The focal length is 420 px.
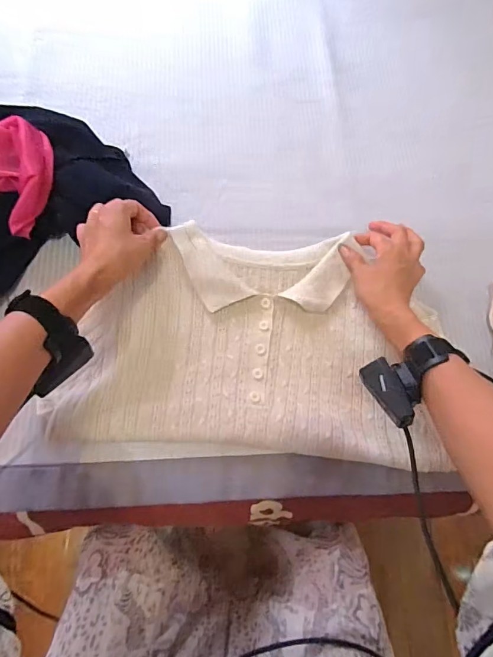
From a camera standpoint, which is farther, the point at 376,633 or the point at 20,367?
the point at 376,633

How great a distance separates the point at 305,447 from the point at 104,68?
2.143 feet

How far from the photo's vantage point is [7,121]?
1.621 ft

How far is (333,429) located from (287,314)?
0.15m

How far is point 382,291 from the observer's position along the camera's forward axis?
0.47m

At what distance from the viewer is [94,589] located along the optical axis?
17.73 inches

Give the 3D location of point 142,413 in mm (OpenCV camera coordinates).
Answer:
(-115, 95, 470)

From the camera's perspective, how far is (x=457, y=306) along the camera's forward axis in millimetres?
600

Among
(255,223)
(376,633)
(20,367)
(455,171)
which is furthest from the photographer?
(455,171)

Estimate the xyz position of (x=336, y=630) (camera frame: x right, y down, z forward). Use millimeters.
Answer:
(96, 321, 449)

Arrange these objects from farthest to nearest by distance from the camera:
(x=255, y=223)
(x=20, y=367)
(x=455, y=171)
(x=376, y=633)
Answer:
(x=455, y=171) > (x=255, y=223) > (x=376, y=633) > (x=20, y=367)

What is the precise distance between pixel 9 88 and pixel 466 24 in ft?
2.59

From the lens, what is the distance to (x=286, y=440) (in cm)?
47.8

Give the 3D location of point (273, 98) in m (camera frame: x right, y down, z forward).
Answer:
(0.044, -0.365, 0.670)

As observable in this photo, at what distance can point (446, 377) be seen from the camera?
1.288ft

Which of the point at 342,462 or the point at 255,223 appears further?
the point at 255,223

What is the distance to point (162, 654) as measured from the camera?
440mm

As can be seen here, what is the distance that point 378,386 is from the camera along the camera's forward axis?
0.44m

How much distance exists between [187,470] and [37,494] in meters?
0.16

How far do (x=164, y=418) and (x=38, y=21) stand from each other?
0.69 metres

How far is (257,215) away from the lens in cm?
60.6

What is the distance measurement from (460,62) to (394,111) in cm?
17.0

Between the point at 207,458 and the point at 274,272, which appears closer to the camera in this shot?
the point at 207,458
